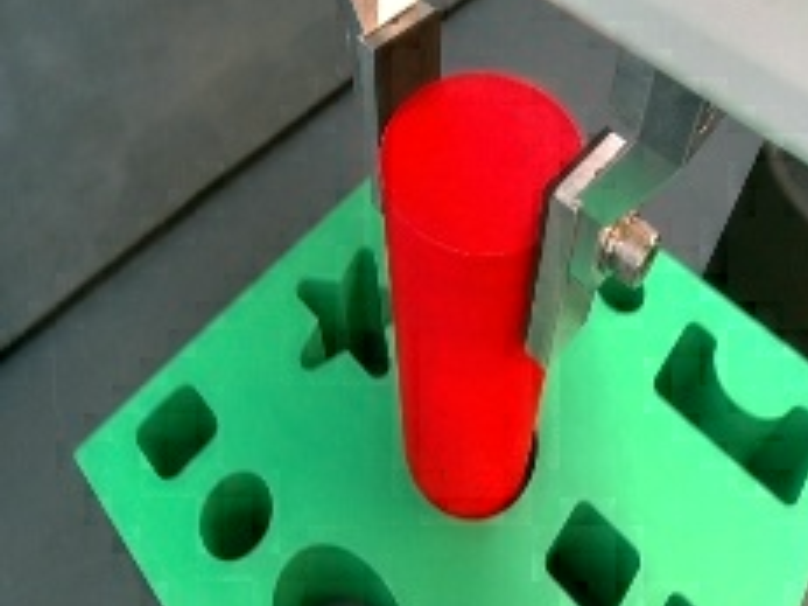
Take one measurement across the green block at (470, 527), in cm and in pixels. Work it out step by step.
True size ≈ 26.4 cm
Edges: (88, 443), (798, 600)
Size in the image = √((798 - 88)² + (600 - 443)²) = 727 px
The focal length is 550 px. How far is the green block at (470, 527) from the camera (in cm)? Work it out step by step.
Distance = focal length · true size / size in the image = 550 · 26.4 / 727 = 20.0 cm
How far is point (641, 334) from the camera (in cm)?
23.6
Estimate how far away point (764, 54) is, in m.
0.063
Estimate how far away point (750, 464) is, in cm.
24.9
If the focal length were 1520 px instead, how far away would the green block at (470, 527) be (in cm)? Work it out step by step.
Distance = focal length · true size / size in the image = 1520 · 26.4 / 727 = 55.2 cm
